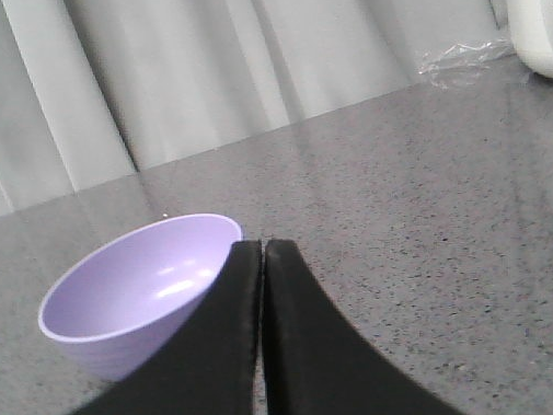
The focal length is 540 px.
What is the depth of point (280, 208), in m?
0.514
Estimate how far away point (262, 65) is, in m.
0.774
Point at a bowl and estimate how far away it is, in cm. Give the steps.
Position in the image: (123, 301)
Edges: (67, 356), (209, 213)
Span in pixels = sqrt((209 - 67)**2 + (356 - 213)**2) = 202 px
Actual span ~ 13.0 cm
Depth = focal length * actual span / span in pixels = 540 * 13.0 / 202 = 34.8 cm
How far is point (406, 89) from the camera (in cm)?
77.2
